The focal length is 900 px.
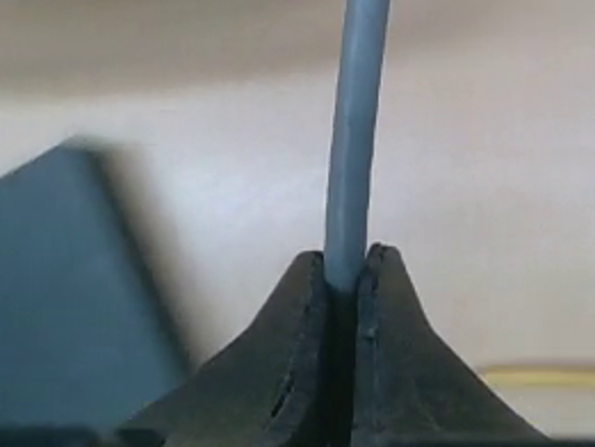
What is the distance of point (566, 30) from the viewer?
284 mm

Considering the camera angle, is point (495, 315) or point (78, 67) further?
point (78, 67)

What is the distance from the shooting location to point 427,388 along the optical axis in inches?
3.44

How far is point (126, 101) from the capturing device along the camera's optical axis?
1.085ft

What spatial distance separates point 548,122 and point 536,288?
2.12 inches

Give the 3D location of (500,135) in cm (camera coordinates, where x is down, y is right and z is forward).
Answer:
(-2.9, 6.7, 29.1)

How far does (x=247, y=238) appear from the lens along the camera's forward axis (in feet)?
1.039

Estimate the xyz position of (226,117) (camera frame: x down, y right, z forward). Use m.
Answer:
(-0.038, -0.024, 0.319)

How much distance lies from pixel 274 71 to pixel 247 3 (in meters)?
0.027

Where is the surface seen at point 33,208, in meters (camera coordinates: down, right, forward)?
(-0.006, -0.088, 0.313)

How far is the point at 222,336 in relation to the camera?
12.56 inches

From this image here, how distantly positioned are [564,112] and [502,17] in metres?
0.038

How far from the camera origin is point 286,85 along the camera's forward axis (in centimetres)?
31.3

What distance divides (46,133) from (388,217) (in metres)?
0.132

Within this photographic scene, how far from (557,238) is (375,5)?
17.6 centimetres

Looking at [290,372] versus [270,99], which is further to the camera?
[270,99]

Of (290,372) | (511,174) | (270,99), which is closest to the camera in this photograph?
(290,372)

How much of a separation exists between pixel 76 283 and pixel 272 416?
0.236 metres

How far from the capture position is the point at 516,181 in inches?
11.38

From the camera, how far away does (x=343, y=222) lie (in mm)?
135

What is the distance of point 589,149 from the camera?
28.2 cm

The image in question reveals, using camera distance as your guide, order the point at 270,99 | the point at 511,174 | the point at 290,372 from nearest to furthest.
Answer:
the point at 290,372, the point at 511,174, the point at 270,99

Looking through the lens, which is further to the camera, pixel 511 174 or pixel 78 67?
pixel 78 67
